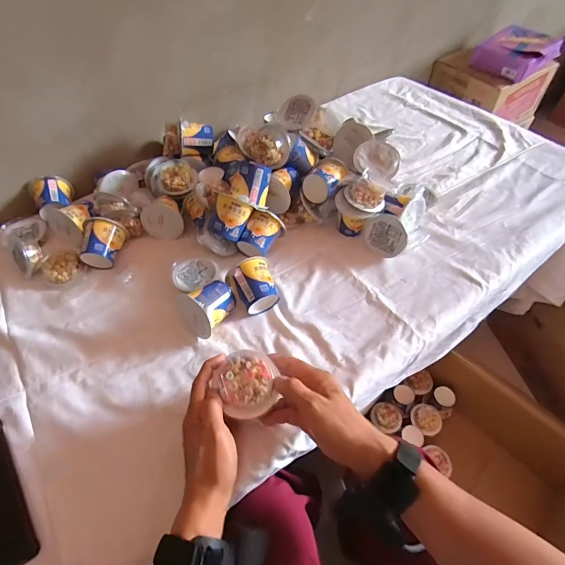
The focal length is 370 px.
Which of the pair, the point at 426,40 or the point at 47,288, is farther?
the point at 426,40

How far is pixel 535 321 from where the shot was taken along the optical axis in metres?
0.910

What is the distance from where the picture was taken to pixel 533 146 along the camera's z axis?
2.670 feet

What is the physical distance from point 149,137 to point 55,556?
26.26 inches

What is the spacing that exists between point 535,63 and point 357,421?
46.82 inches

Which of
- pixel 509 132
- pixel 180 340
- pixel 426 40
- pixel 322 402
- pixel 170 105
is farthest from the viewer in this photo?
pixel 426 40

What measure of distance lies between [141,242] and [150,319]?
6.11 inches

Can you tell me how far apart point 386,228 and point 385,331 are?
173 mm

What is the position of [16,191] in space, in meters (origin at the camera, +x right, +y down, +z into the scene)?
(-0.471, -0.160, 0.653)

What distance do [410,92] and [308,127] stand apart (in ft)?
1.609

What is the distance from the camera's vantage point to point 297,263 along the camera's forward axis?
0.598 meters

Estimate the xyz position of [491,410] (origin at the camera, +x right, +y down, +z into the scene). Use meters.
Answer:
(0.470, 0.288, 0.832)

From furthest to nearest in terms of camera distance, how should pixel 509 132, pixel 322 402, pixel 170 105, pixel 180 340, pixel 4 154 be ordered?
pixel 509 132 > pixel 170 105 > pixel 4 154 > pixel 180 340 > pixel 322 402

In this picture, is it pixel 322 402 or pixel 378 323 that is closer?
pixel 322 402

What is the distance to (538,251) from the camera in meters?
0.620

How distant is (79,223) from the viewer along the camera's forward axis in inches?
23.70

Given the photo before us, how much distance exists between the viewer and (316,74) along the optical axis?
0.902m

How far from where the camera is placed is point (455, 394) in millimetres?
897

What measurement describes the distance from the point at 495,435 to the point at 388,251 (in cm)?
58.5

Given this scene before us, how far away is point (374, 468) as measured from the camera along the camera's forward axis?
0.337 metres

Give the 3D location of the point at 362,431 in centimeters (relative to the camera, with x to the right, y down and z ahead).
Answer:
(7.4, 13.8, 34.3)

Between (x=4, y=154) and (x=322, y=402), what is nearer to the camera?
(x=322, y=402)

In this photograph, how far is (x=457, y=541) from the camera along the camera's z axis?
30.0 cm
